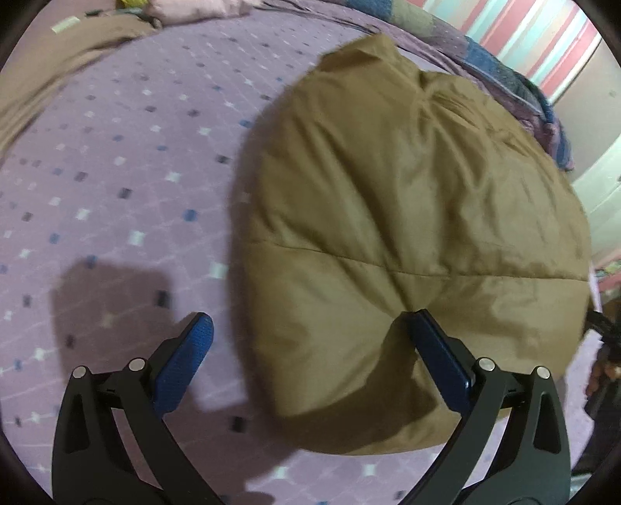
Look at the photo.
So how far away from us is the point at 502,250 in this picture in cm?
10.4 centimeters

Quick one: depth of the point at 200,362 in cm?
8.6 centimeters

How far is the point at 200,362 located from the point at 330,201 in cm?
8.9 centimeters

